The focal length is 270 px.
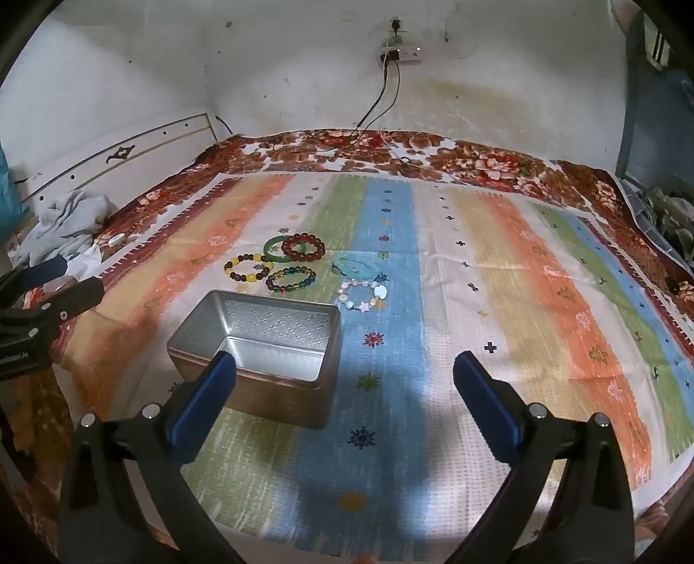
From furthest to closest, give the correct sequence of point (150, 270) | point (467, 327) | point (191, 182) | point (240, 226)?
point (191, 182) > point (240, 226) > point (150, 270) > point (467, 327)

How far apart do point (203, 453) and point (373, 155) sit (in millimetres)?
998

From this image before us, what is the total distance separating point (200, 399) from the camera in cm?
7.3

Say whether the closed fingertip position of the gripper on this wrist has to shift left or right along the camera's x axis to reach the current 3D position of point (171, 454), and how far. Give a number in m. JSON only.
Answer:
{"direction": "left", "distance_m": 0.049}

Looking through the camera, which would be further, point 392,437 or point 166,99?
point 166,99

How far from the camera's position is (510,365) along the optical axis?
0.252 meters

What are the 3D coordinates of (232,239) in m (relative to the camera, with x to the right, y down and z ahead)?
(-0.225, -0.081, 0.484)

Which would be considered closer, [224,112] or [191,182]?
[191,182]

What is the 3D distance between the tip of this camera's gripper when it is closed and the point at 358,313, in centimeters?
20.1

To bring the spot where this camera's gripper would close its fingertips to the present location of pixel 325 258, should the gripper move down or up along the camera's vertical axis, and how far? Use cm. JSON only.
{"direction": "up", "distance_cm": 7.3}

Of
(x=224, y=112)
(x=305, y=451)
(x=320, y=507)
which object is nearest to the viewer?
(x=320, y=507)

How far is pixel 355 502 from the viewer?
0.153 meters

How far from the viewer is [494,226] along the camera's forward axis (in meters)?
0.527

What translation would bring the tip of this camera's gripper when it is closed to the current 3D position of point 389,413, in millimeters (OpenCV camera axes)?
(37, 84, 91)

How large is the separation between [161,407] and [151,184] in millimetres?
1136

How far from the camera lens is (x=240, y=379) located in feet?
0.606

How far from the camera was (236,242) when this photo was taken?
0.475 m

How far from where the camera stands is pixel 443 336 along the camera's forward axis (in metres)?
0.295

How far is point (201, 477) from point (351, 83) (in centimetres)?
130.4

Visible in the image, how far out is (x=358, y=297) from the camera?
354mm

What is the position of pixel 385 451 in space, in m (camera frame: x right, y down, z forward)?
(0.032, 0.143, 0.189)

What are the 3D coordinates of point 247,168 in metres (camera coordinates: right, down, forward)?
(-0.370, -0.415, 0.873)

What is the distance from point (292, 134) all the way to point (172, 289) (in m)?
1.007

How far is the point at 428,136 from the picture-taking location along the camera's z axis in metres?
0.952

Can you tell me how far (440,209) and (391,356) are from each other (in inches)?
16.95

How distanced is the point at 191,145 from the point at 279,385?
130.3 centimetres

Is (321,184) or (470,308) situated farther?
(321,184)
